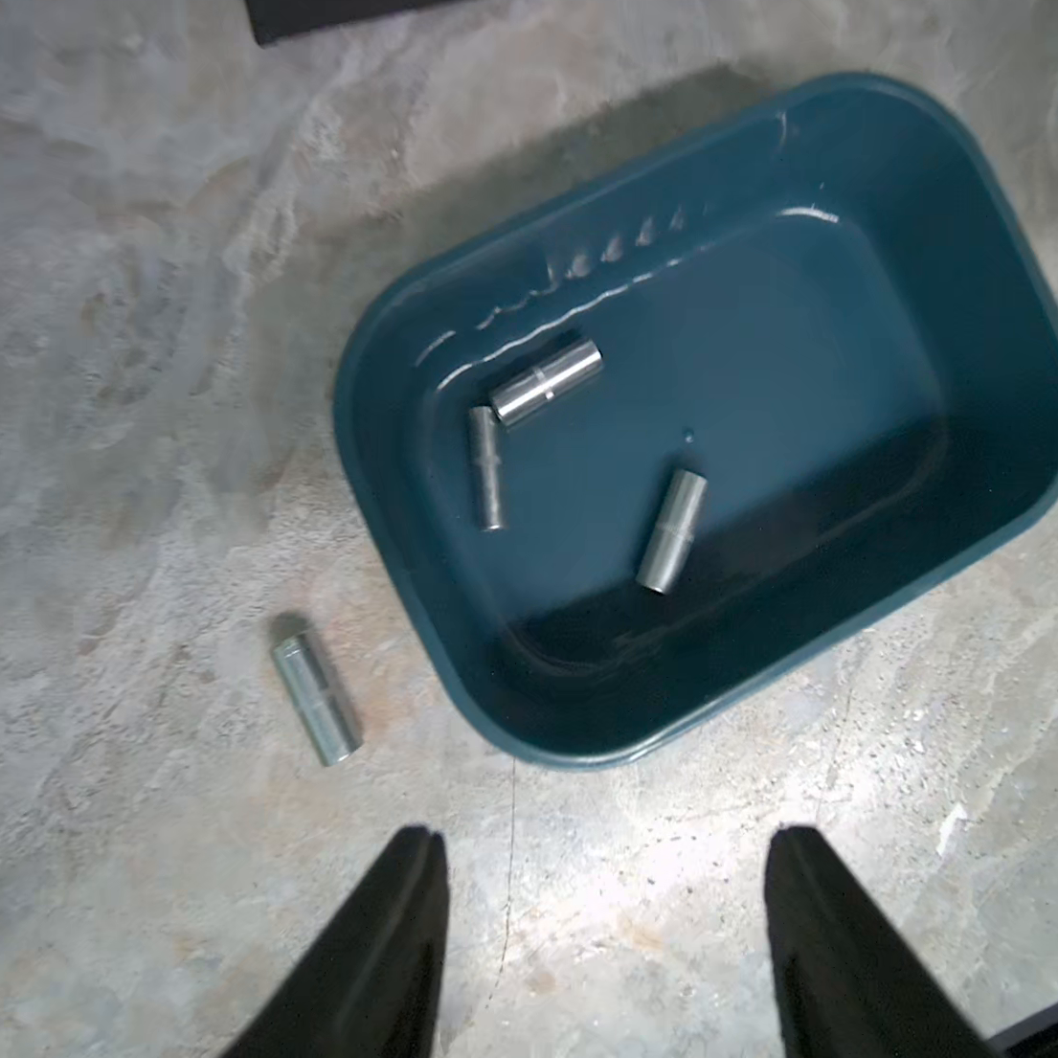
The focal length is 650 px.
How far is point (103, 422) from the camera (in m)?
0.255
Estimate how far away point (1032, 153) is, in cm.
30.7
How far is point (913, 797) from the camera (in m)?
0.281
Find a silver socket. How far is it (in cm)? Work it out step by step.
Pixel: (670, 541)
Endpoints: (653, 589), (694, 473)
Apparent span = √((694 - 653)² + (589 - 473)²) = 123 px
True span ≈ 4.8 cm
Distance = focal length × true span / apparent span = 650 × 4.8 / 123 = 25.4 cm
